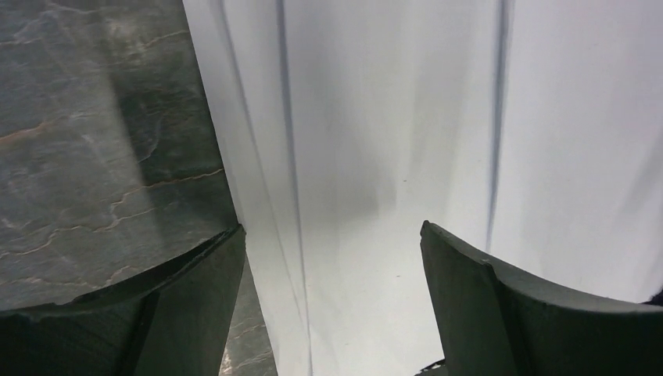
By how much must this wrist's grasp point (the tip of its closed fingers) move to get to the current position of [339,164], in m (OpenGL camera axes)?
(0.003, 0.029, -0.003)

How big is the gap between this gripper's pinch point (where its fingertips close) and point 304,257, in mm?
29

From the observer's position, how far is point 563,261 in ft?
0.803

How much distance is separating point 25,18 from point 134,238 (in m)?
0.081

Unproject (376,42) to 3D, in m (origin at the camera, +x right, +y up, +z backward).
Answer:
(0.015, 0.058, -0.133)

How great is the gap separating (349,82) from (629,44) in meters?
0.153

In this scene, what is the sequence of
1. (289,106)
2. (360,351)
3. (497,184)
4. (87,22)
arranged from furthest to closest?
(360,351)
(497,184)
(289,106)
(87,22)

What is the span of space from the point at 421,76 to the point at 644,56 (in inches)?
5.27

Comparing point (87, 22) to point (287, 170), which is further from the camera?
point (287, 170)

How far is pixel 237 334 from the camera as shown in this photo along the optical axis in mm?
178

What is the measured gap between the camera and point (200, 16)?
11.1 centimetres

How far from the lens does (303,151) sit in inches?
5.66

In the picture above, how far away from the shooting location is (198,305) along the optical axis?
98 mm

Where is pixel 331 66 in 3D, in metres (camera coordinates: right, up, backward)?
(-0.002, 0.048, -0.132)

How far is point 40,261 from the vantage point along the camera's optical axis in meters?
0.130

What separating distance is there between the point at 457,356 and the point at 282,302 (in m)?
0.099

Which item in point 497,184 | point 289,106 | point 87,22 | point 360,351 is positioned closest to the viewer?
point 87,22

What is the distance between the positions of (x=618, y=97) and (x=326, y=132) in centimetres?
16.9

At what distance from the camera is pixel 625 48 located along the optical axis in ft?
0.568

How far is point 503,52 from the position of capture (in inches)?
5.97

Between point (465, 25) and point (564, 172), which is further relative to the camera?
point (564, 172)

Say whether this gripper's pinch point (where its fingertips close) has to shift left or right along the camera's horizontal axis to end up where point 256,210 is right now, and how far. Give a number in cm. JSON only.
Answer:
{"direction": "left", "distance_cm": 3.4}

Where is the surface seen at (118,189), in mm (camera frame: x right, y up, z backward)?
(-83, 0, -127)

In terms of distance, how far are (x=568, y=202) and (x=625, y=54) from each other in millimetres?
89

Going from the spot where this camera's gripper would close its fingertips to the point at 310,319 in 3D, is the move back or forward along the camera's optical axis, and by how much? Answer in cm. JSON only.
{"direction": "forward", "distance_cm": 4.1}

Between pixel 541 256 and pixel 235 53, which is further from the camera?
pixel 541 256

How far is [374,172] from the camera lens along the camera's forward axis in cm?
15.9
